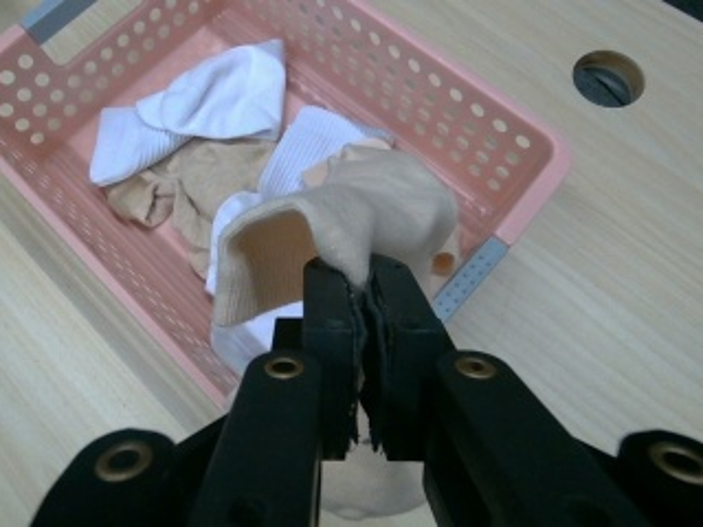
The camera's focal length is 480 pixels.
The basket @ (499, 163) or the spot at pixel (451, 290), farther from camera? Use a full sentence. Seen from the camera, of the basket @ (499, 163) and the spot at pixel (451, 290) the further one is the basket @ (499, 163).
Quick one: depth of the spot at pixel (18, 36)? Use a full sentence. From where the picture was taken, the spot at pixel (18, 36) is about 26.6 cm away.
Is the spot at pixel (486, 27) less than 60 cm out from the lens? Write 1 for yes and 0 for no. 1
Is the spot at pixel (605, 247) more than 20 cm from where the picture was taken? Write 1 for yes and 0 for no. 1
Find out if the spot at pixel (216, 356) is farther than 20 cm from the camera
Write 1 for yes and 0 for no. 1
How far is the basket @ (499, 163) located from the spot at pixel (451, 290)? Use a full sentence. Taking depth into account, the basket @ (499, 163) and the spot at pixel (451, 290) are 10.6 cm apart.
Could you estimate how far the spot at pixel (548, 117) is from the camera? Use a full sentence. The spot at pixel (548, 117) sits 34.9 cm from the camera.
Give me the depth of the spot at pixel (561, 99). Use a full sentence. The camera is separated from the spot at pixel (561, 99) by 35.4 cm.
